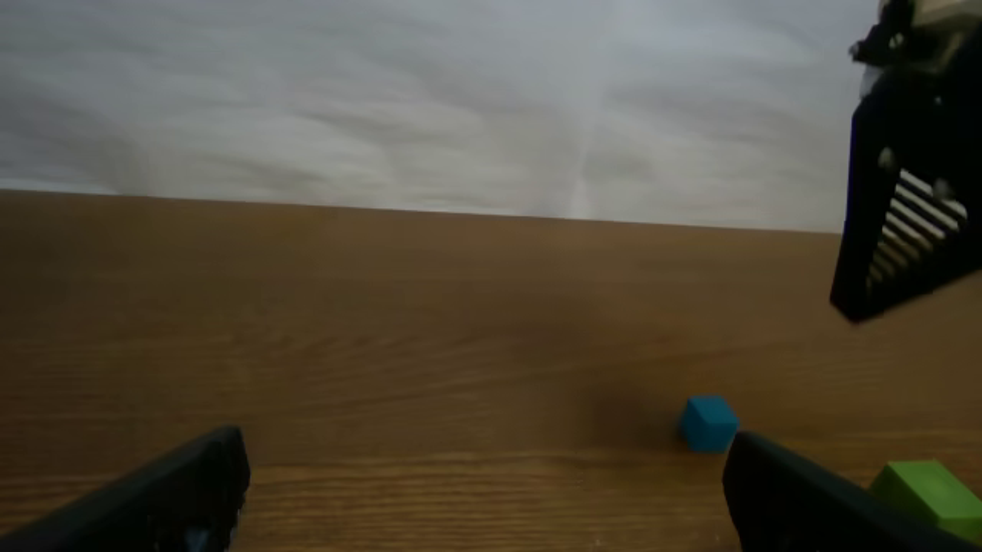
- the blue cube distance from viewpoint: 332 millimeters
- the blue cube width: 36 millimeters
